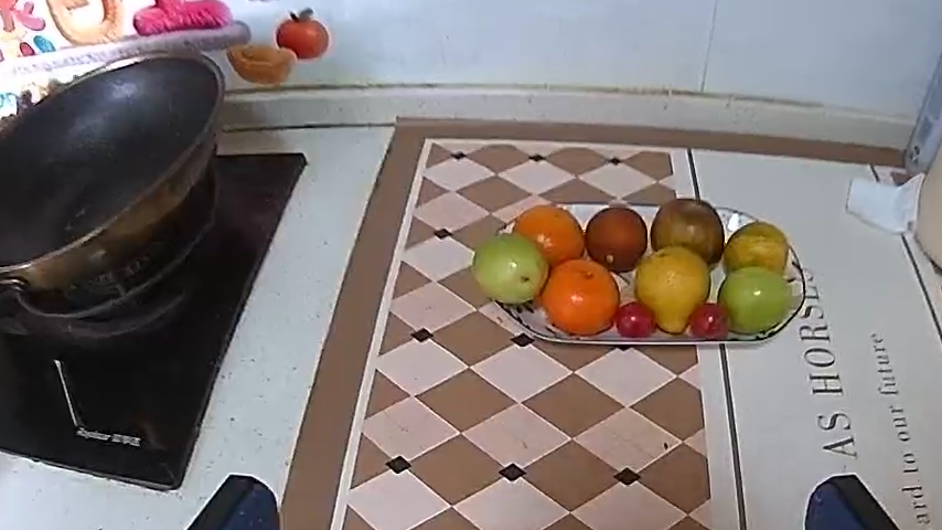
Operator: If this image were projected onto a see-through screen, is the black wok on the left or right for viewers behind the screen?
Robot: right
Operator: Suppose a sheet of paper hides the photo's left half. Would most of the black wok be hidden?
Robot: yes
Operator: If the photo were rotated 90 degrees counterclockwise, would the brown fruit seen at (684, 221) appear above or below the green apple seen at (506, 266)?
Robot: above
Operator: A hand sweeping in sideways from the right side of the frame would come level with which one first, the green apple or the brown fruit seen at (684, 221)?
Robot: the brown fruit
